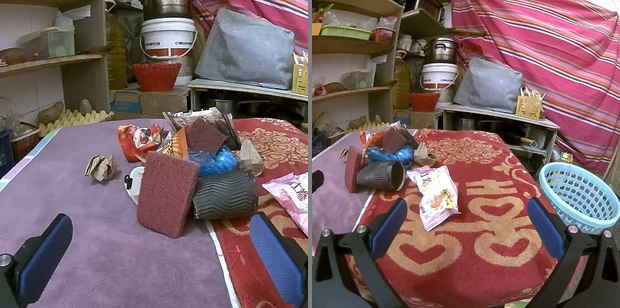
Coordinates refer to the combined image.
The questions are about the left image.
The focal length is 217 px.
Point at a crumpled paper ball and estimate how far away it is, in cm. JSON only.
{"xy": [100, 167], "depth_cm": 32.7}
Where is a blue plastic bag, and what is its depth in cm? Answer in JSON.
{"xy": [214, 160], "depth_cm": 29.1}
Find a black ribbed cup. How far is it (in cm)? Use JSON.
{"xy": [225, 195], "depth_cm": 21.8}
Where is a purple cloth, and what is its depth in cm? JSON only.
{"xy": [90, 247], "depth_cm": 21.0}
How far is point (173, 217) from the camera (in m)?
0.217
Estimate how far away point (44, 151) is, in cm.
45.1
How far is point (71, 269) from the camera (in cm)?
18.2
